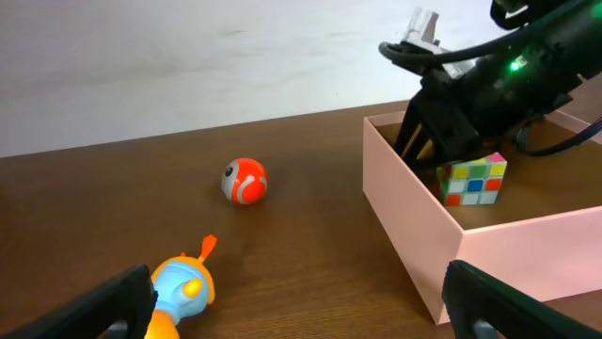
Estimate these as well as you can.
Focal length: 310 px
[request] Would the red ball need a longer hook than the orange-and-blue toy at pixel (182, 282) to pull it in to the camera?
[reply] Yes.
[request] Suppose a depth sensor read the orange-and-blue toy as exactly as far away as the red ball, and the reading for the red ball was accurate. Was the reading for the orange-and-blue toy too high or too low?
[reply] Too high.
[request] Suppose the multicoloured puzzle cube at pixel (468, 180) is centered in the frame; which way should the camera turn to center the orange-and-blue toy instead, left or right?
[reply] Left.
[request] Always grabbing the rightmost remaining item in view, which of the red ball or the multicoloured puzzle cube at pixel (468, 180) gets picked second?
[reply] The red ball.
